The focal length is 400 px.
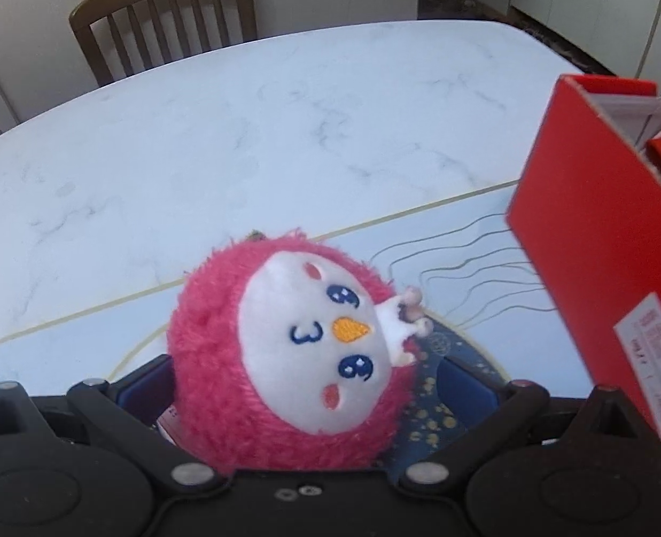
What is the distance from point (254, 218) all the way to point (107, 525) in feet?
0.682

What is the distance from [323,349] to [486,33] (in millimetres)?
452

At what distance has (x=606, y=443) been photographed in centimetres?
6.0

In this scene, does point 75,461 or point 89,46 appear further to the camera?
point 89,46

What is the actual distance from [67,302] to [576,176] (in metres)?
0.289

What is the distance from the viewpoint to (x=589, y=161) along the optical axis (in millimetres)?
141

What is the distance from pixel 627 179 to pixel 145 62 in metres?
1.011

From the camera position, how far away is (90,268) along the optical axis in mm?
224

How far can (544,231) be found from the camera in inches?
7.56

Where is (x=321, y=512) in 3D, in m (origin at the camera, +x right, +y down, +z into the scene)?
(-0.001, 0.037, 0.052)

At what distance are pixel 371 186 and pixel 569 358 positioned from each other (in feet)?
0.517

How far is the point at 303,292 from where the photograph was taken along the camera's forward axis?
118 millimetres

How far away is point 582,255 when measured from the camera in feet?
0.539

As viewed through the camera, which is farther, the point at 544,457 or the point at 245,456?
the point at 245,456

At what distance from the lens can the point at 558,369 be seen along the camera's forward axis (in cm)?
17.7

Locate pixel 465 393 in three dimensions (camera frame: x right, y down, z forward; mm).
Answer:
(42, 38, 114)

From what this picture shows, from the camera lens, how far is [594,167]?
0.140m

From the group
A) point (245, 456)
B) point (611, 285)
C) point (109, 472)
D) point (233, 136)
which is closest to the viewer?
point (109, 472)

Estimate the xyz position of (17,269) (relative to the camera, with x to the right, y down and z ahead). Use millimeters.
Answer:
(-228, 0, 226)

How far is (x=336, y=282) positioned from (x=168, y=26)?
966mm

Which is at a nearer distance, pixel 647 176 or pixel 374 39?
pixel 647 176

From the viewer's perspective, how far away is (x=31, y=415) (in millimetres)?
66

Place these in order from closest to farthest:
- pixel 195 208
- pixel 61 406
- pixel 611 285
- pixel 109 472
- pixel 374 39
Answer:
pixel 109 472, pixel 61 406, pixel 611 285, pixel 195 208, pixel 374 39
